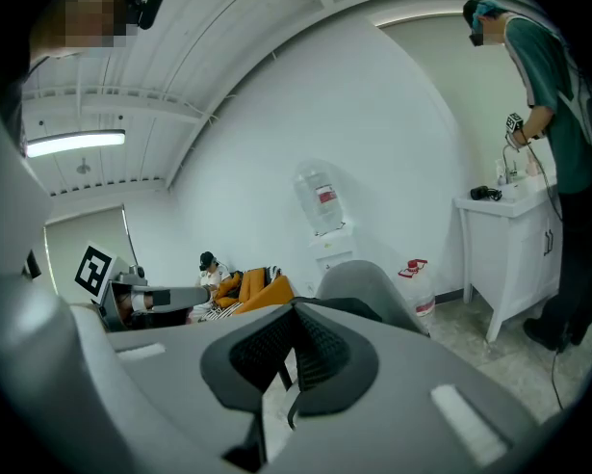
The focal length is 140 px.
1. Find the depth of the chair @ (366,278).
1.9 ft.
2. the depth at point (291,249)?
4.9 ft.
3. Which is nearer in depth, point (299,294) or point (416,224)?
Point (416,224).
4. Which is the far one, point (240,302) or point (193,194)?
Point (193,194).
